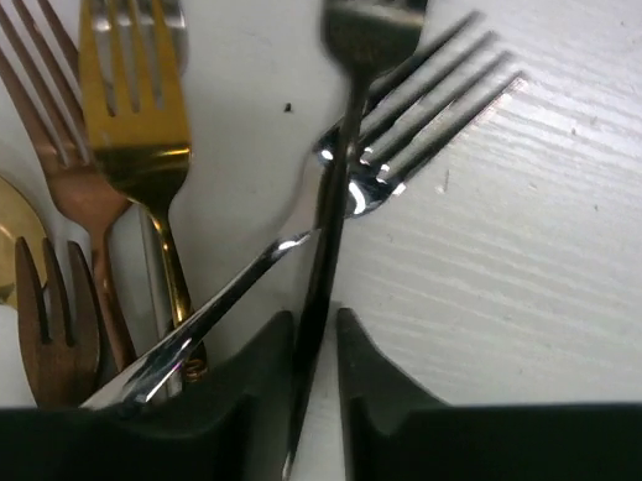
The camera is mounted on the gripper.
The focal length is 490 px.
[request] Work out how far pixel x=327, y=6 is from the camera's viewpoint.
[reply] 13.2 centimetres
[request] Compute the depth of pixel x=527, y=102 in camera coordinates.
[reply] 13.5 centimetres
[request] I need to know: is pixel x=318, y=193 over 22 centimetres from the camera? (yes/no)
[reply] No
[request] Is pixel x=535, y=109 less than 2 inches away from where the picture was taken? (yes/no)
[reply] No
